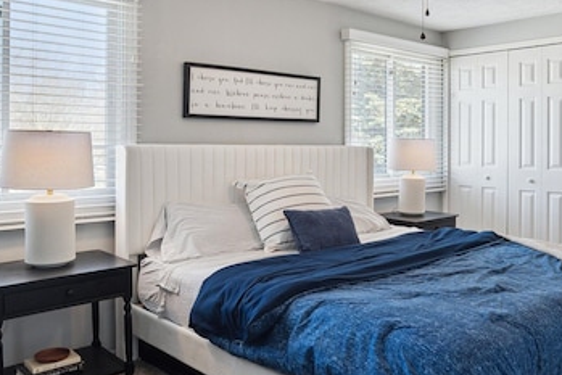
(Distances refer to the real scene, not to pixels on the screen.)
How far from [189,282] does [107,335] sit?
0.89 metres

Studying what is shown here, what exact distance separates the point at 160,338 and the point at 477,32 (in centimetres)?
394

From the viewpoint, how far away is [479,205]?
206 inches

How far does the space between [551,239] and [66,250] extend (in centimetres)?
381

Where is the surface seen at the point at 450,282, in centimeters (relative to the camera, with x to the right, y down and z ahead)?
(74, 41, 244)

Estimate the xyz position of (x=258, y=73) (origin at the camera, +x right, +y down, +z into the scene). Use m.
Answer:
(-0.16, -0.82, 4.00)

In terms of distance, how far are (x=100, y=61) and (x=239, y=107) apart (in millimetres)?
974

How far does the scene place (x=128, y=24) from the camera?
3392 mm

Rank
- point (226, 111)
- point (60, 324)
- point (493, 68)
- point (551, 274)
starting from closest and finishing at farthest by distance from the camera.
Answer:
point (551, 274)
point (60, 324)
point (226, 111)
point (493, 68)

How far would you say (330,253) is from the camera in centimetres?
304

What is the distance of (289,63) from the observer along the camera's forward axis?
13.8 ft

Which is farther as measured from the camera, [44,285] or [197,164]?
[197,164]

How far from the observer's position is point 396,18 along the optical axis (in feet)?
16.0

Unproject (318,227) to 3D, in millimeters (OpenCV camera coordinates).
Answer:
(219, 229, 3272)

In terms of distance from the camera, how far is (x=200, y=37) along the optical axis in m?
3.72

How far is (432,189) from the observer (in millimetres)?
5374

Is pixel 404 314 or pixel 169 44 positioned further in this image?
pixel 169 44

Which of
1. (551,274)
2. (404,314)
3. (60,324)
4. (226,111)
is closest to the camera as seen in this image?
(404,314)

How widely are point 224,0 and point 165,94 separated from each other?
0.79m

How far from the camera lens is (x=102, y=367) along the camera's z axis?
9.64 ft

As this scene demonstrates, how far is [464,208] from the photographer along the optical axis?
17.5 ft

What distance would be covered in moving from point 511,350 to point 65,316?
2415mm

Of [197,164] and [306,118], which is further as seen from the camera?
[306,118]
